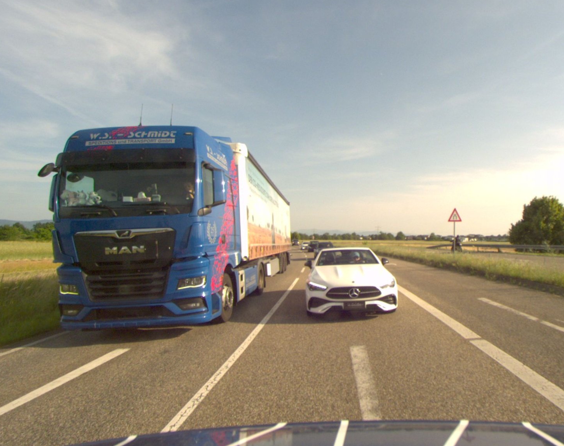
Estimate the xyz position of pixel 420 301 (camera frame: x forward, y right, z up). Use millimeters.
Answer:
(8767, 3664, -2069)

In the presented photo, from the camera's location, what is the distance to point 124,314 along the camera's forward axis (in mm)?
6003

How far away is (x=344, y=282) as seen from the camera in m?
6.79

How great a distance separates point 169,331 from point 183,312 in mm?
337

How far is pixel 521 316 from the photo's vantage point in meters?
6.52

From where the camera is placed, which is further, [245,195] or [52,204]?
[245,195]

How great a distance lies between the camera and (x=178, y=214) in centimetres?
607

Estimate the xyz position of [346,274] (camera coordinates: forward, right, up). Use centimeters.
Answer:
(741, 142, -111)

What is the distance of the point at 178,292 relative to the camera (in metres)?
6.00

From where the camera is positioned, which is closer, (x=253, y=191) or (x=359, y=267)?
(x=359, y=267)

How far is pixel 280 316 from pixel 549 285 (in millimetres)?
7325

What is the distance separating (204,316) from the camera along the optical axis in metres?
6.07

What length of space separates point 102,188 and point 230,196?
2360 millimetres

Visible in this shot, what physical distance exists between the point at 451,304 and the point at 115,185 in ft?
26.5

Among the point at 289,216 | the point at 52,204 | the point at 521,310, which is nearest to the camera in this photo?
the point at 52,204

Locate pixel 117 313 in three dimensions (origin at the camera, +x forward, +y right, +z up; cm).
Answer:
(599, -248, -142)

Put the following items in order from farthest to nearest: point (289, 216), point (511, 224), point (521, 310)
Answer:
point (511, 224), point (289, 216), point (521, 310)

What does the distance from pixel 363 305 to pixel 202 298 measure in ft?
9.19

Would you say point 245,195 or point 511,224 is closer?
point 245,195

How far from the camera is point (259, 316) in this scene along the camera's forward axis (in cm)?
817

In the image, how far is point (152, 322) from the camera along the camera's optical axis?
241 inches

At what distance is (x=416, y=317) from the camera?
22.7ft

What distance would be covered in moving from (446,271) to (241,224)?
11320mm
